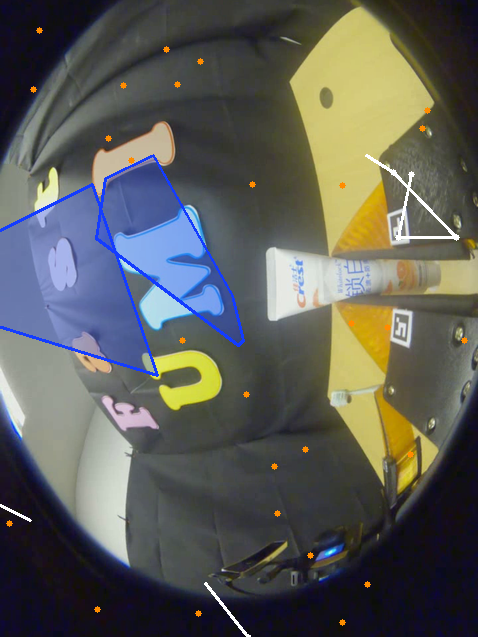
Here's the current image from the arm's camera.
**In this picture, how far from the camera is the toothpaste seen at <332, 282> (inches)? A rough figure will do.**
5 inches

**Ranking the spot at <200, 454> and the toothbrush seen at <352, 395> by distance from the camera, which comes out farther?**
the spot at <200, 454>

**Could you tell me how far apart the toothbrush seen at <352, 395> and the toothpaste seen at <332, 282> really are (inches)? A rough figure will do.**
23 inches

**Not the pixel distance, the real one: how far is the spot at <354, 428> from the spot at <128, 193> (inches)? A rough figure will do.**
41 inches

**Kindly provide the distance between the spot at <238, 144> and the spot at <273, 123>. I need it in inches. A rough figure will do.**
6 inches

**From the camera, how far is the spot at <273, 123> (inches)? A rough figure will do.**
16 inches

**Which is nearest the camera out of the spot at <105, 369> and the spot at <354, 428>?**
the spot at <354, 428>

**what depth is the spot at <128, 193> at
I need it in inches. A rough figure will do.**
18 inches

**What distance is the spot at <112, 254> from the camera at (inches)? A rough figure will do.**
21 inches

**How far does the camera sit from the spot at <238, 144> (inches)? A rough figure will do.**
17 inches

